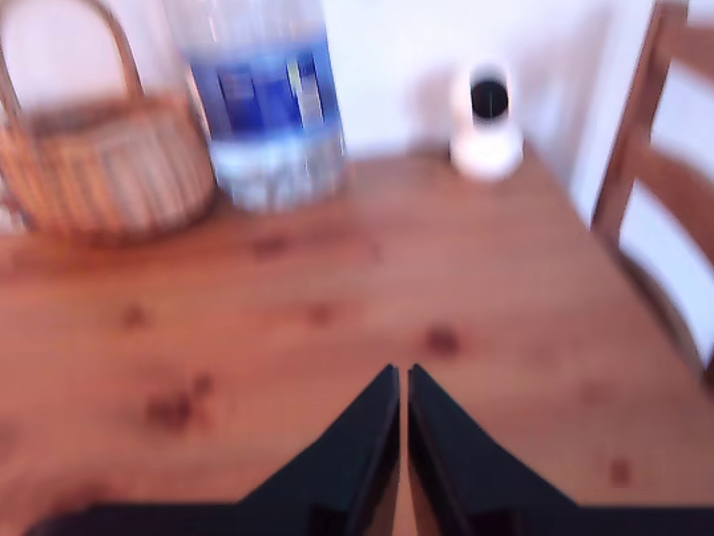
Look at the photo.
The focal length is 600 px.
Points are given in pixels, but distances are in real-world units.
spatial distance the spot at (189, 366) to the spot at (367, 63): 45.2 cm
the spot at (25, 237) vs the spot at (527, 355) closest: the spot at (527, 355)
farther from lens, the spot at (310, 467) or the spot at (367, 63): the spot at (367, 63)
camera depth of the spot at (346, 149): 82.0 cm
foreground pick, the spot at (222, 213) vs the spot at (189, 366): the spot at (189, 366)
